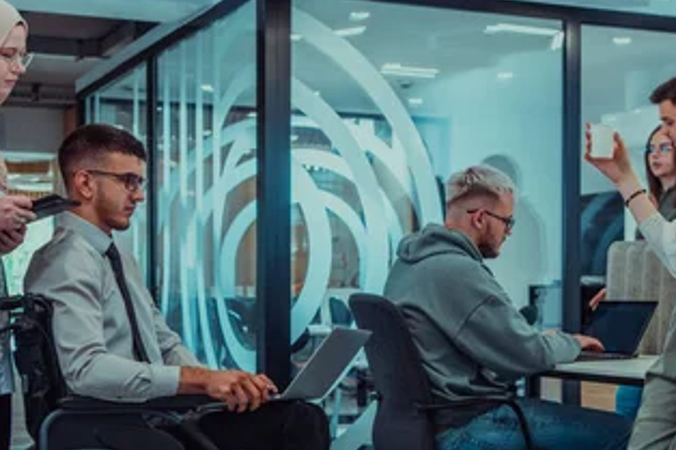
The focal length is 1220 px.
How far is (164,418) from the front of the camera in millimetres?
2661

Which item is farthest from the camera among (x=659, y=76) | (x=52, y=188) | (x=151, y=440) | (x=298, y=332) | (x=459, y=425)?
(x=52, y=188)

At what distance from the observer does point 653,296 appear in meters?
3.93

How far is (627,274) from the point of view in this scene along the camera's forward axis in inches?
158

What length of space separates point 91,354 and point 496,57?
3319 mm

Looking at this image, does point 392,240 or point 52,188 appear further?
point 52,188

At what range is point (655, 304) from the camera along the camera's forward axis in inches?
140

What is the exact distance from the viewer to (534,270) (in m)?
5.68

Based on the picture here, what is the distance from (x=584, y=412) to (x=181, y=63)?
3763 millimetres

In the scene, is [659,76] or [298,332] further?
[659,76]

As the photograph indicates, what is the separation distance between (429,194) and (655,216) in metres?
2.87

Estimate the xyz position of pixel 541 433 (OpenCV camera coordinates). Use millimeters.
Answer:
(537, 551, 3189)

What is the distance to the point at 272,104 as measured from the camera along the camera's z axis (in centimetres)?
512

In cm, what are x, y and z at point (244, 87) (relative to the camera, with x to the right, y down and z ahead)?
(-41, -60, 544)

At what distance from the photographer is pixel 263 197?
5101mm

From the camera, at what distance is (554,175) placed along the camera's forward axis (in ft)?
18.5

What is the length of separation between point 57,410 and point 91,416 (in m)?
0.07

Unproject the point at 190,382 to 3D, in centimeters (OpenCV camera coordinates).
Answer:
(-32, 34, 267)

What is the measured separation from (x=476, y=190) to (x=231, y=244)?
2398 mm

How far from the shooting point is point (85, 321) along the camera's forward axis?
2.70 m

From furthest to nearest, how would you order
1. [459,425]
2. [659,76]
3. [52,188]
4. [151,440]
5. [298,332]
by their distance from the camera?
[52,188] > [659,76] > [298,332] > [459,425] > [151,440]

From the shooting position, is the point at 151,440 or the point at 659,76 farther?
the point at 659,76

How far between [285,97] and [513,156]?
116 centimetres
